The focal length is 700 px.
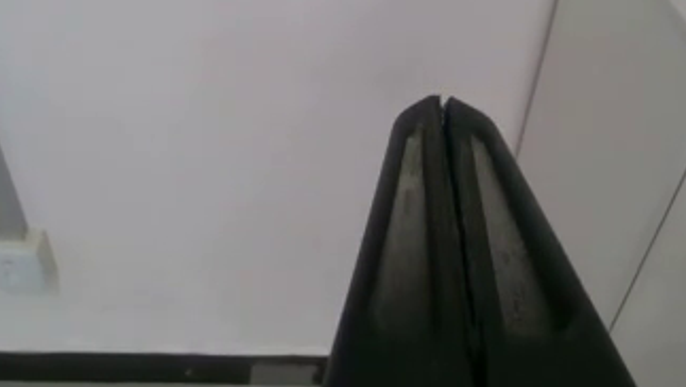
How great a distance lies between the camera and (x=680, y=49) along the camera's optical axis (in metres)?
0.262

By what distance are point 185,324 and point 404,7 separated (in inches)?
14.34

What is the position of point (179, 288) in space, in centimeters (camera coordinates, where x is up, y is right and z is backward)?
(-8.0, -13.8, -60.9)

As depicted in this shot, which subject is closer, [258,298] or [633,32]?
[633,32]

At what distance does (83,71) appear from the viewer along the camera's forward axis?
0.460 metres

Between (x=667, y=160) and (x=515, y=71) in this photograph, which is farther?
(x=515, y=71)

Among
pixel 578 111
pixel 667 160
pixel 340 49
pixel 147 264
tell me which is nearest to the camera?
pixel 667 160

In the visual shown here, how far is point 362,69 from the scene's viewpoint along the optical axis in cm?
45.8

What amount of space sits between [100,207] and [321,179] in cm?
17.0

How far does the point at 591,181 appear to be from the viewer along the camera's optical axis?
1.165ft

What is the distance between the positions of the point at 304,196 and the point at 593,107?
0.247m

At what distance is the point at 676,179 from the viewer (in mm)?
267

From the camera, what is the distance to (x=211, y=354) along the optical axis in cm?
67.2

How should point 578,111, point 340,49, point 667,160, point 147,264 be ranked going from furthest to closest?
point 147,264 > point 340,49 > point 578,111 > point 667,160

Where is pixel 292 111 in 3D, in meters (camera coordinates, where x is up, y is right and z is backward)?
(0.056, -0.035, -0.482)

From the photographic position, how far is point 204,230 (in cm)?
56.1

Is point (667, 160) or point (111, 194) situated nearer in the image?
point (667, 160)

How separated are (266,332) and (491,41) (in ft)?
1.147

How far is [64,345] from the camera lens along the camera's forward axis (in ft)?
2.173

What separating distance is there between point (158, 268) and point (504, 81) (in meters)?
0.321

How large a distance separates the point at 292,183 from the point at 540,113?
19.0 centimetres

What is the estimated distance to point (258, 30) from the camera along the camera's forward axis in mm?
439

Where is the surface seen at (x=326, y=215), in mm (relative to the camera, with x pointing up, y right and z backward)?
(-17, -13, -550)
